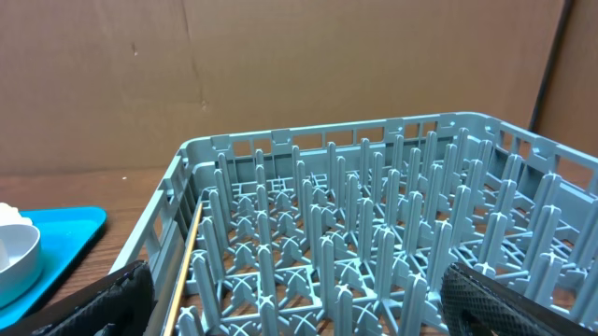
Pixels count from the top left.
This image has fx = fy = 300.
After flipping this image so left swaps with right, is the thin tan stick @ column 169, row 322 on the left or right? right
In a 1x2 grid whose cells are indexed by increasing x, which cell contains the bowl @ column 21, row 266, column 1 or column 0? column 0
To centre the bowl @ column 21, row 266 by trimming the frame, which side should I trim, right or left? right
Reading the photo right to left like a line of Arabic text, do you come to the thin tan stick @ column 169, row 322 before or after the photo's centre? after
